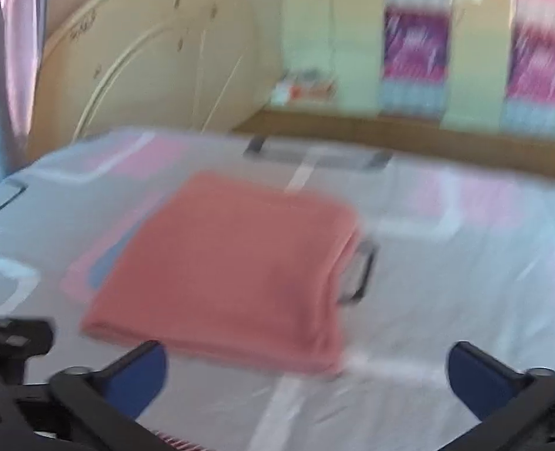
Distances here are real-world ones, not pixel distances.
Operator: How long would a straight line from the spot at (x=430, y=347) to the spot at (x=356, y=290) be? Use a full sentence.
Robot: Measured in 3D, the distance from the spot at (x=430, y=347) to the spot at (x=356, y=290) is 0.109 m.
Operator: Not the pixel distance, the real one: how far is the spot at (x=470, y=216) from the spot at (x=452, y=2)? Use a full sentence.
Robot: The spot at (x=470, y=216) and the spot at (x=452, y=2) sit about 2.126 m from each other.
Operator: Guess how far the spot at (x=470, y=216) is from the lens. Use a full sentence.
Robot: The image puts the spot at (x=470, y=216) at a depth of 0.582 m.
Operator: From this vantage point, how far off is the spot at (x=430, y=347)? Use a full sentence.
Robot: Measured from the camera, the spot at (x=430, y=347) is 0.386 m away.
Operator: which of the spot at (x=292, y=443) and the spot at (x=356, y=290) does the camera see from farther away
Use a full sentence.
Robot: Ranking the spot at (x=292, y=443) and the spot at (x=356, y=290) by depth, the farther comes out as the spot at (x=356, y=290).
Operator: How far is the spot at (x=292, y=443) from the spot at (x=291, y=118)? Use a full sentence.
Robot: As the crow flies, the spot at (x=292, y=443) to the spot at (x=291, y=118) is 1.970 m.
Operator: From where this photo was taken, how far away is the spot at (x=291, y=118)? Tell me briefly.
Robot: The spot at (x=291, y=118) is at a depth of 2.149 m.
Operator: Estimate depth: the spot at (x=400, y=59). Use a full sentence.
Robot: The spot at (x=400, y=59) appears at a camera distance of 2.409 m.
